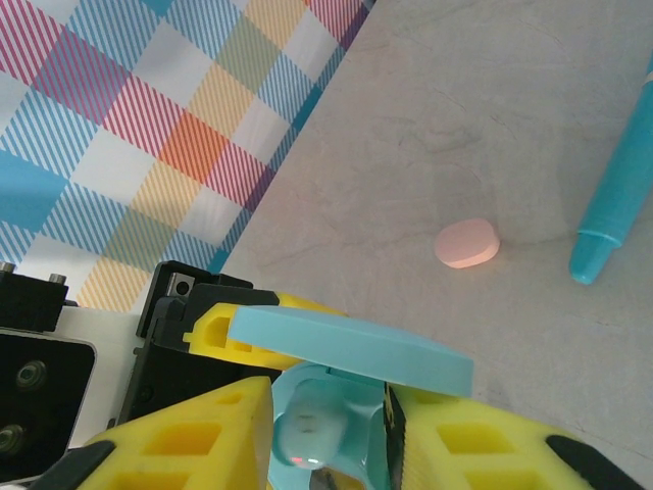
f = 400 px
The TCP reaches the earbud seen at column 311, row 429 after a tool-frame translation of 0.2 in to the left, 0.6 in down and 0.1 in forward.
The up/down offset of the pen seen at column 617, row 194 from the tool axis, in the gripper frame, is 1.0 in down.
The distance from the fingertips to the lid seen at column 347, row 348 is 0.9 in.
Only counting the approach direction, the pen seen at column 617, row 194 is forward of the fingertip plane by 8.7 in.
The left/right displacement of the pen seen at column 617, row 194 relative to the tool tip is 8.8 in to the right.
